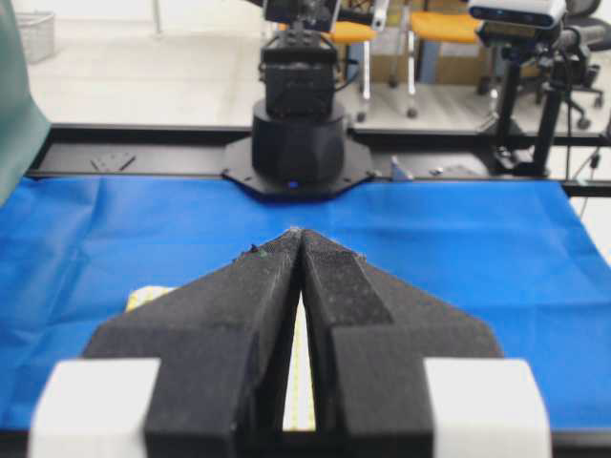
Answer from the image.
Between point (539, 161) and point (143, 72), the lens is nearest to point (539, 161).
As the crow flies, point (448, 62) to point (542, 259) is 322 cm.
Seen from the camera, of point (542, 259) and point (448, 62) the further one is point (448, 62).
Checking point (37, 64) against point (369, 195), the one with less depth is point (369, 195).
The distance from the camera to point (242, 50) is 428 cm.
